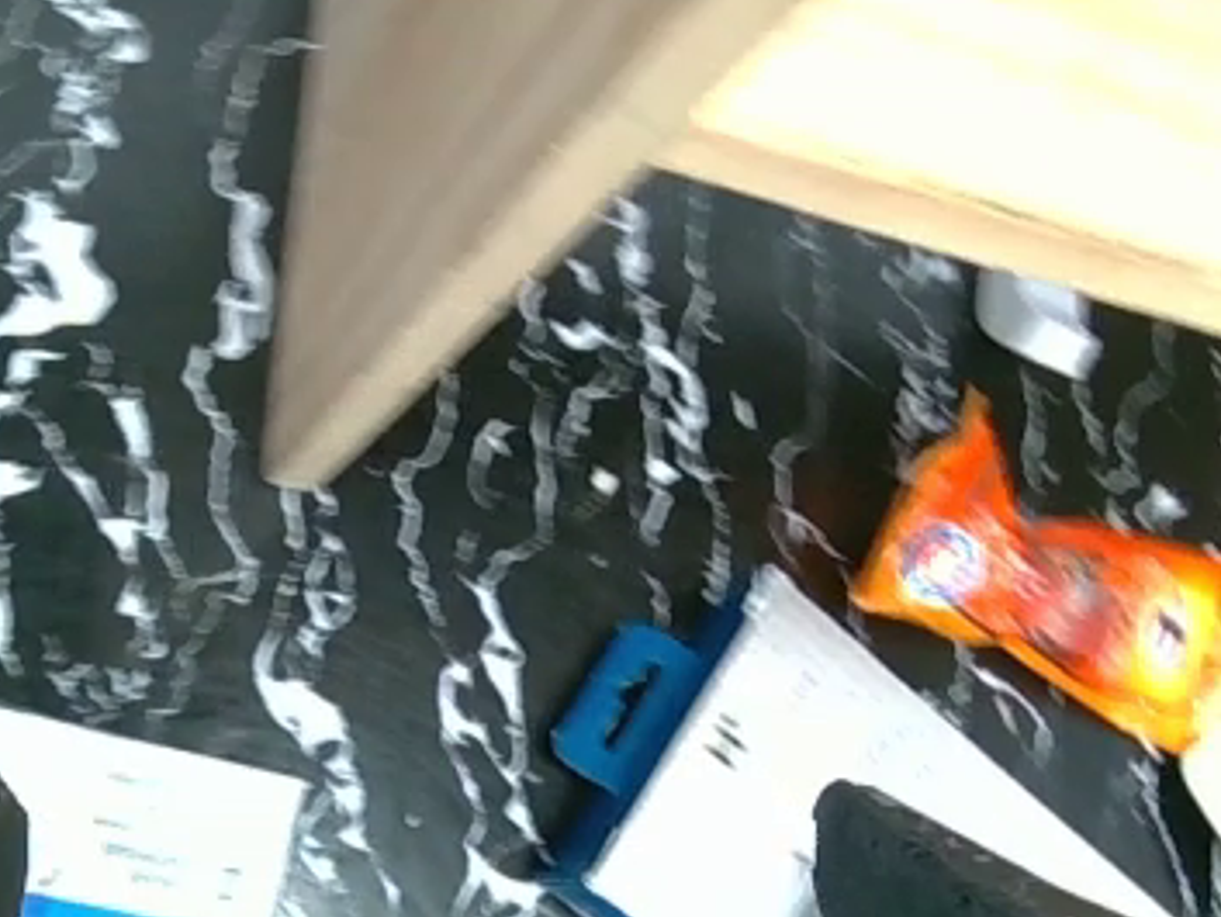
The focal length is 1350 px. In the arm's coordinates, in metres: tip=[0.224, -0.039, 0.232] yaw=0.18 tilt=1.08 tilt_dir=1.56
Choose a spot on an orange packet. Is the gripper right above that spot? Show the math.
Orange packet: at (1143, 628)
Where the gripper would land: (162, 835)
Offset right in the image: about 0.330 m
Offset up in the image: about 0.076 m
Image right, in the arm's axes = (cos(yaw), sin(yaw)) = (cos(0.18), sin(0.18)) = (0.984, 0.179)
Image up, in the arm's axes = (-sin(yaw), cos(yaw)) = (-0.179, 0.984)
Move = offset right * image right + offset up * image up = 0.330 * (0.984, 0.179) + 0.076 * (-0.179, 0.984) = (0.311, 0.134) m
Goal = tip + move = (0.224, -0.039) + (0.311, 0.134) = (0.535, 0.095) m
Distance to move = sqrt(0.311^2 + 0.134^2) = 0.339 m
Lined up (within 0.02 m)? 0.339 >= 0.02, so no
